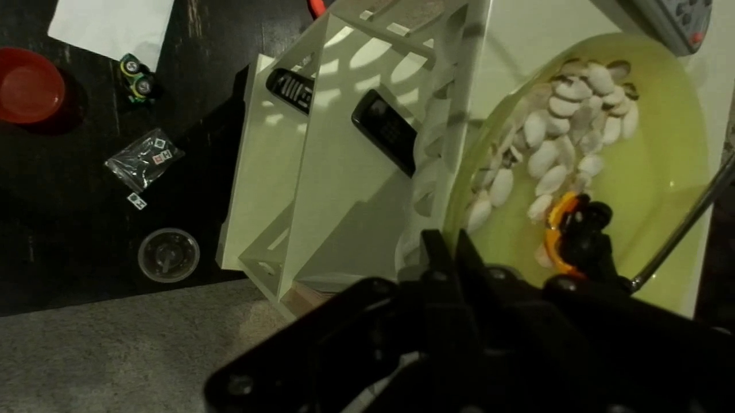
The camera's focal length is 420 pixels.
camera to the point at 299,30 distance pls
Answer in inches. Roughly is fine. 37 inches.
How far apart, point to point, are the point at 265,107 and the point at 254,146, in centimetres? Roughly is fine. 8 centimetres.
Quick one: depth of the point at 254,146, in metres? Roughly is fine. 0.82 metres.
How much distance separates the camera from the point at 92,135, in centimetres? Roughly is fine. 77 centimetres.
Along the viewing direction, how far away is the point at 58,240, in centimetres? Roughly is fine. 76 centimetres.
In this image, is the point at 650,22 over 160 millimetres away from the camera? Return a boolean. True
